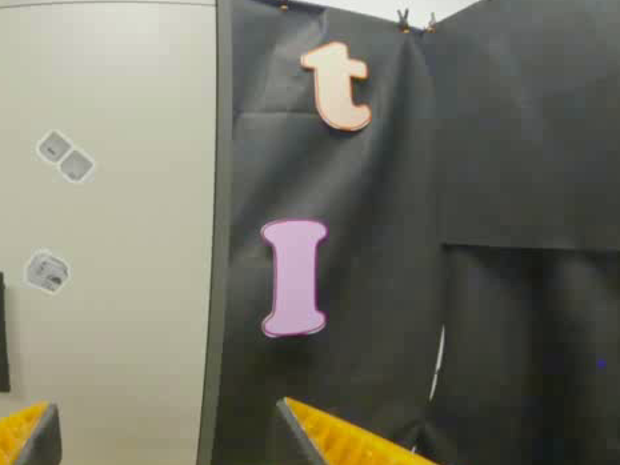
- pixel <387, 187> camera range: 1184 mm
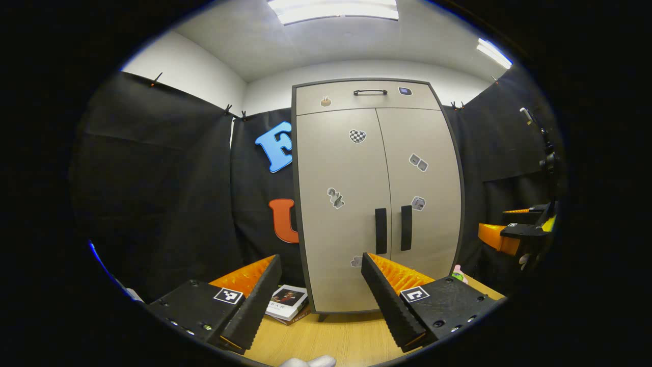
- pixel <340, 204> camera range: 516 mm
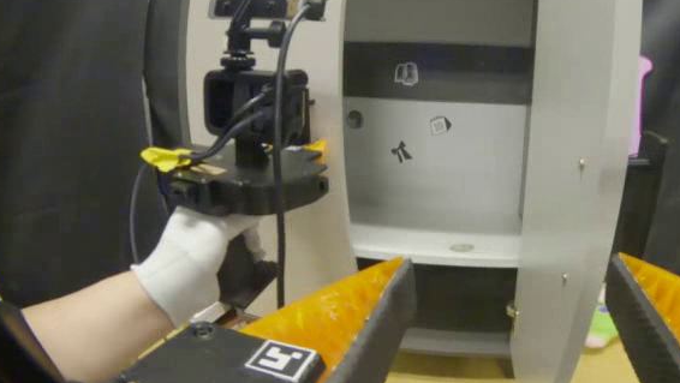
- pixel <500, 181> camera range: 772 mm
